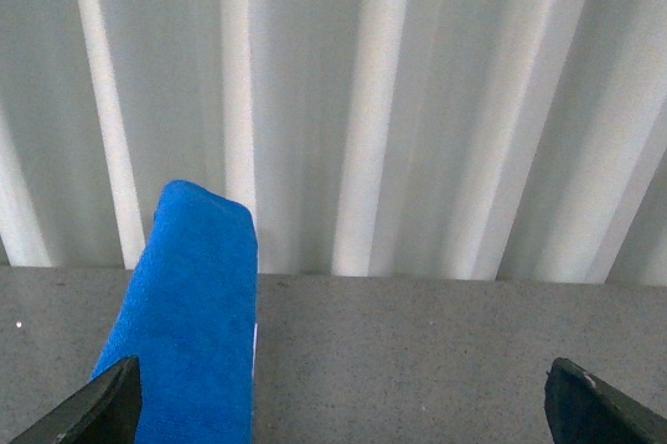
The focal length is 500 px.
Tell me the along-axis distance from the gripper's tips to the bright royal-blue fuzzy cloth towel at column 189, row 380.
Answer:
0.156 meters.
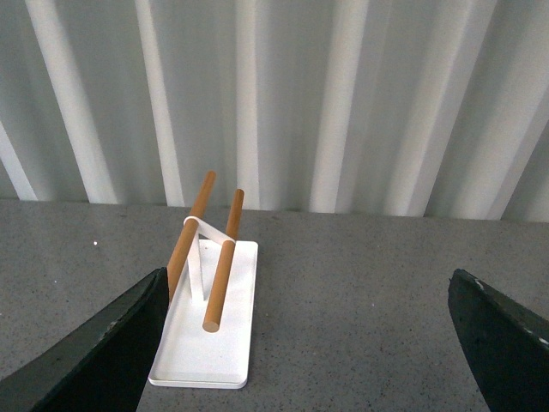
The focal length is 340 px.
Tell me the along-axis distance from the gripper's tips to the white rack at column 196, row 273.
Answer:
0.262 meters.
